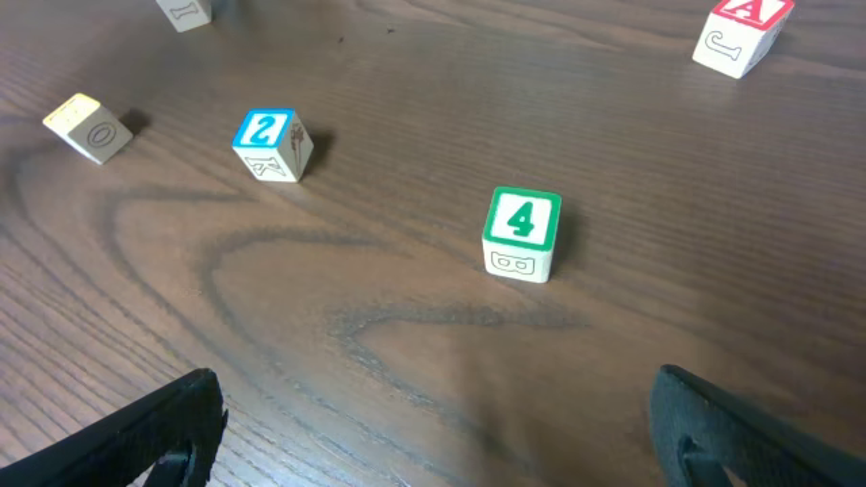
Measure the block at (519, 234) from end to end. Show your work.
Real size ≈ 4.1 cm
Opposite edges: (512, 278), (527, 190)
Size in the image = √((527 - 512)² + (278 - 190)²) = 89 px
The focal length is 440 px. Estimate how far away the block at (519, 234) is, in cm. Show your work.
Distance from the camera = focal length · real size / size in the image = 440 · 4.1 / 89 = 20.3 cm
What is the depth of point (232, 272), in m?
0.236
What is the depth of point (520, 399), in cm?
18.0
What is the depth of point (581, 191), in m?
0.225
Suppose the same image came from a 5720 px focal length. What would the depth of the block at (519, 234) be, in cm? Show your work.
Distance from the camera = focal length · real size / size in the image = 5720 · 4.1 / 89 = 263.5 cm
